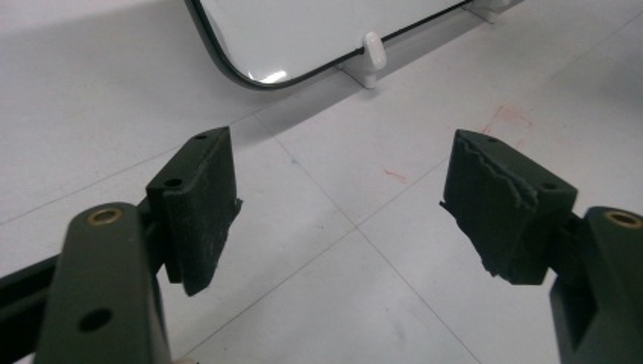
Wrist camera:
How far is the point at (x=90, y=64) to the point at (x=176, y=49) (centimetres)?

About 5.2 cm, straight-line.

How far apart, point to point, are the point at (x=599, y=120) and the point at (x=469, y=279) (centimetres)?

They're about 19.0 cm apart.

How far off is the point at (x=44, y=241) from whoever took this picture (centimetres)?

Around 13.8 cm.

the point at (x=525, y=317) or the point at (x=176, y=49) nearer to camera

the point at (x=525, y=317)

Do you think the point at (x=469, y=279) or the point at (x=599, y=120) is closer to the camera?

Closer: the point at (x=469, y=279)

Which is at a greater distance from the camera, the point at (x=90, y=64) or the point at (x=332, y=299)?

The point at (x=90, y=64) is deeper.

Determine the distance from the point at (x=332, y=299) to the point at (x=44, y=241). Give it in centimetres.

~12.4 cm

